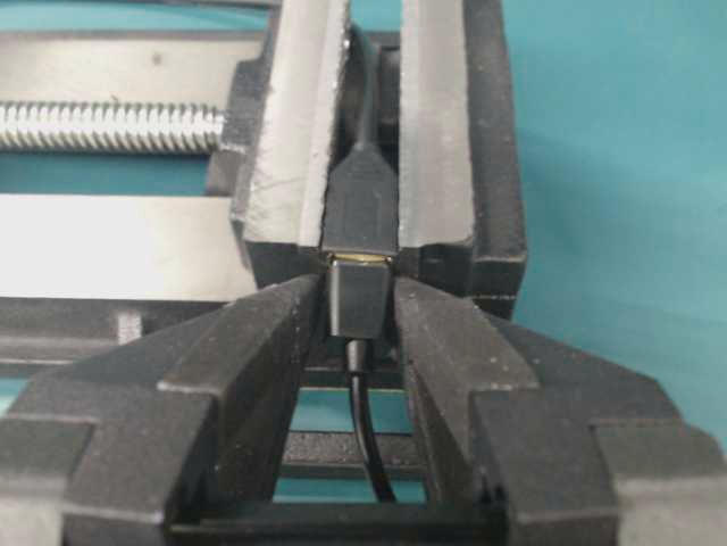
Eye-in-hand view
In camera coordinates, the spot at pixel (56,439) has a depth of 76 mm.
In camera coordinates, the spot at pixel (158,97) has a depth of 233 mm.
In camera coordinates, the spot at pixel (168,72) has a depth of 238 mm.
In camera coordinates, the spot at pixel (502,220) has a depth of 177 mm.
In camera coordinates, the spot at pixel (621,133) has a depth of 264 mm.
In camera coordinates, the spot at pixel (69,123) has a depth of 205 mm.
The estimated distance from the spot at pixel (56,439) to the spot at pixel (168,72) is 184 mm.
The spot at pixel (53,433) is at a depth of 77 mm.
